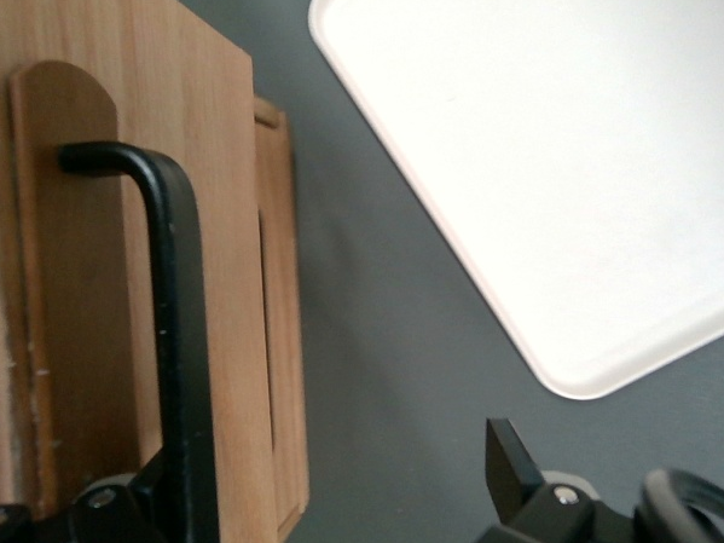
1. distance from camera to the spot at (254, 197) (m)? Leave out the unit.
0.234
2. Give the depth of the cream tray at (561, 157) relative to the camera. [m] Leave out the unit. If it isn't there, say 'skip'.
0.340
3. Tell me how far into the scene the spot at (299, 290) sits, measured from the camera. [m] Leave out the unit.
0.414
